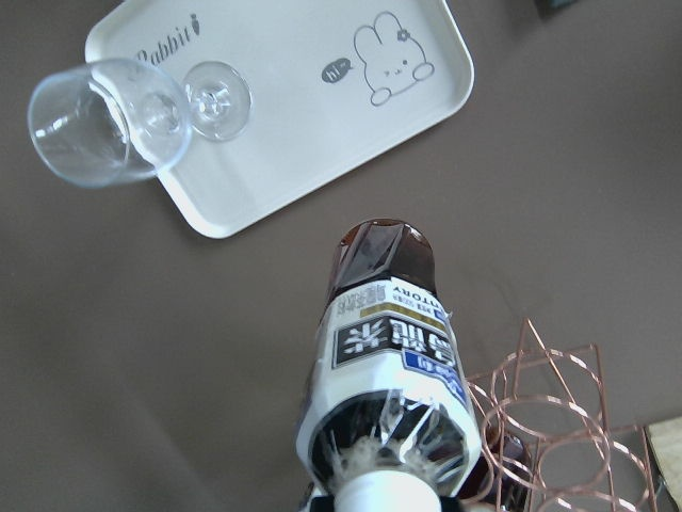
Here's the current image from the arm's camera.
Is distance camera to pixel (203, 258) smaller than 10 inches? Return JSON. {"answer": false}
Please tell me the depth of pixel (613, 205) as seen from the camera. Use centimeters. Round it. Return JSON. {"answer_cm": 44}
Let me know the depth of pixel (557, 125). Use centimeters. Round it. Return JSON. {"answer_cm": 42}
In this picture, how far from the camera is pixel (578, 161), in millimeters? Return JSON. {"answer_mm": 432}
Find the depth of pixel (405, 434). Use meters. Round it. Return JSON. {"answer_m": 0.15}
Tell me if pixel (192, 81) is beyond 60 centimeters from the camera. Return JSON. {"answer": false}
